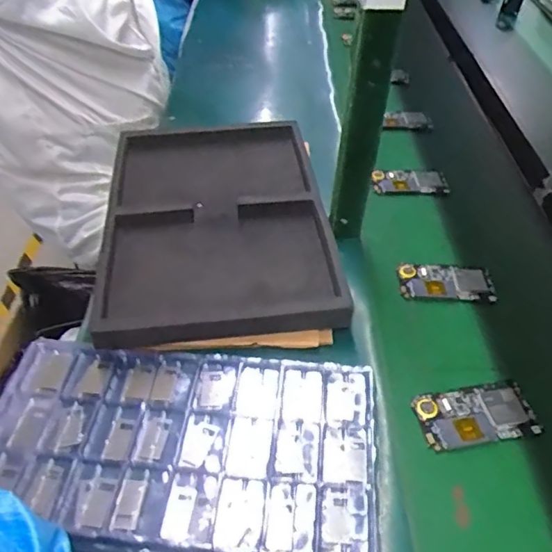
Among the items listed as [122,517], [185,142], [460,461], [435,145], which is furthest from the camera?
[435,145]

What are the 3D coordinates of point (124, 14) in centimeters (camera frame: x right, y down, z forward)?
(-25.8, -44.4, 90.0)

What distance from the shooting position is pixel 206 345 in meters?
0.618

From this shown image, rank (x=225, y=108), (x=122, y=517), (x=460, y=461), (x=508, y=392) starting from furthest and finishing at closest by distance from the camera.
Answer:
(x=225, y=108) > (x=508, y=392) > (x=460, y=461) > (x=122, y=517)

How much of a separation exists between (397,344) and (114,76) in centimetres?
75.5

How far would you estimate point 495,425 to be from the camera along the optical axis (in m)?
0.556

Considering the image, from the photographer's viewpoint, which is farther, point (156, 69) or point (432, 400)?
point (156, 69)

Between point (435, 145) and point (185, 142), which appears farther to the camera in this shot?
point (435, 145)

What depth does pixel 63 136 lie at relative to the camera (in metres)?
1.013

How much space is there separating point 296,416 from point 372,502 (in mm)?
114

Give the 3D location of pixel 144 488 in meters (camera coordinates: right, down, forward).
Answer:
(-0.124, 0.201, 0.501)

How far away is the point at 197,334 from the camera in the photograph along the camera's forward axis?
1.995 feet

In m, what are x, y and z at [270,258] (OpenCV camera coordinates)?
(-0.007, -0.023, 0.692)

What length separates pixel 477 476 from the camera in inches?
20.60

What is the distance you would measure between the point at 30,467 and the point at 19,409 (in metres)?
0.077

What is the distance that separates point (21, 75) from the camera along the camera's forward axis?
96.6 centimetres

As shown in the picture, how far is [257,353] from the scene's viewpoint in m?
0.603

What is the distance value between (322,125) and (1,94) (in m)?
0.618

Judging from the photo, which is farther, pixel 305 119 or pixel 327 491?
pixel 305 119

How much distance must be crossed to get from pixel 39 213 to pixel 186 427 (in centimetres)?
74.9

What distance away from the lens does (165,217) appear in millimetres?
742

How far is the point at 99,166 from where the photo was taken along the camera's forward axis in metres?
1.045

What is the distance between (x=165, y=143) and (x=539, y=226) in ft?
2.003
